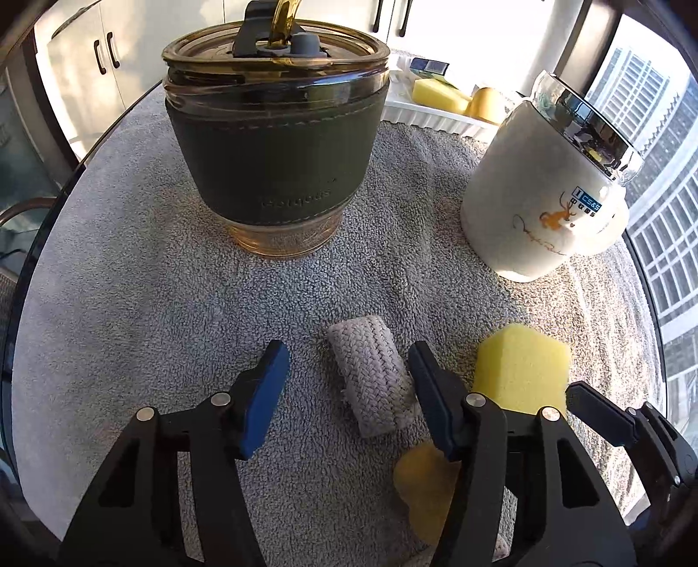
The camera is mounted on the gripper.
Quick one: depth of the grey towel at [131, 305]?
1) 121 millimeters
2) 78 millimeters
1
Quick one: depth of point [409, 273]?
1) 148 millimeters
2) 406 millimeters
3) 245 millimeters
1
Quick one: depth of the yellow sponge at [521, 371]?
1) 242 millimeters
2) 159 millimeters
3) 68 millimeters
4) 104 millimeters
4
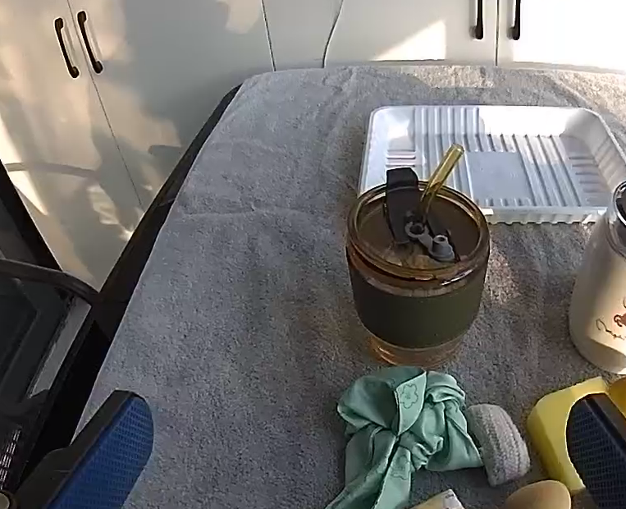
Quick one: depth of point [257, 442]?
1) 110 millimeters
2) 331 millimeters
3) 190 millimeters
2
Quick one: depth of the green cloth scrunchie at [404, 440]?
1) 614 millimeters
2) 2841 millimeters
3) 285 millimeters
4) 1321 millimeters
3
Quick one: depth of the green-sleeved tumbler at [416, 276]?
1) 68 millimeters
2) 275 millimeters
3) 137 millimeters
4) 554 millimeters
2
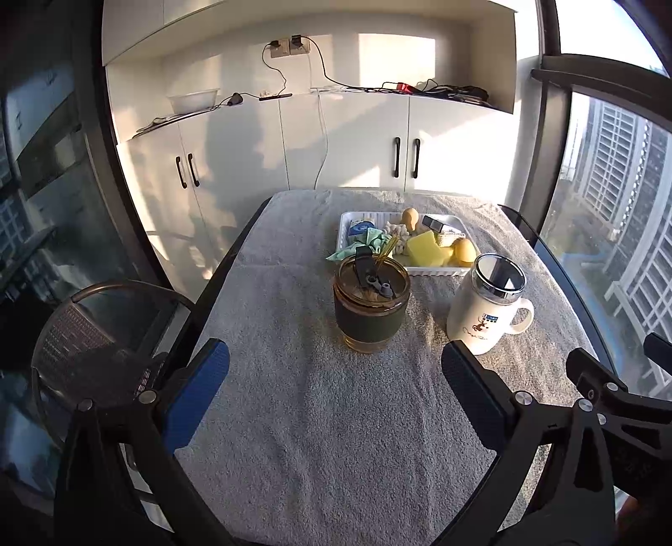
Quick one: depth of the grey towel at [336, 441]?
1) 244 millimeters
2) 134 millimeters
3) 73 millimeters
4) 40 millimeters
1
Quick one: depth of the white tray at [437, 272]?
1) 435 millimeters
2) 853 millimeters
3) 310 millimeters
4) 609 millimeters
1
Quick one: depth of point [410, 348]?
1) 142 millimeters
2) 335 millimeters
3) 92 millimeters
4) 218 millimeters
2
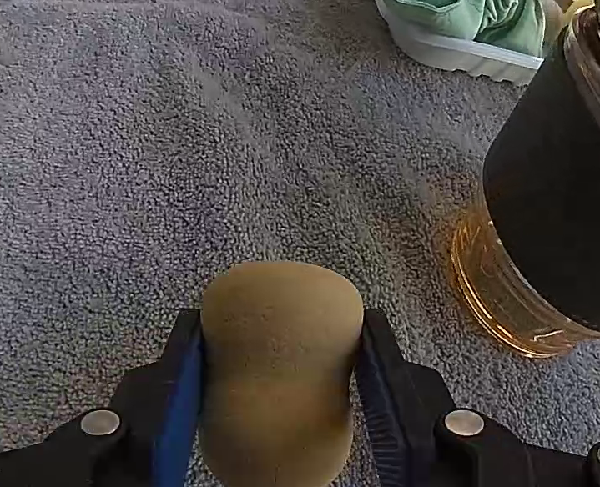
Quick one: depth of point [19, 479]?
1) 68 millimeters
2) 275 millimeters
3) 136 millimeters
1
Quick one: depth of point [505, 223]?
1) 146 millimeters
2) 254 millimeters
3) 48 millimeters
4) 84 millimeters
1
Quick one: depth of the white tray at [451, 52]?
1) 98 millimeters
2) 238 millimeters
3) 153 millimeters
2
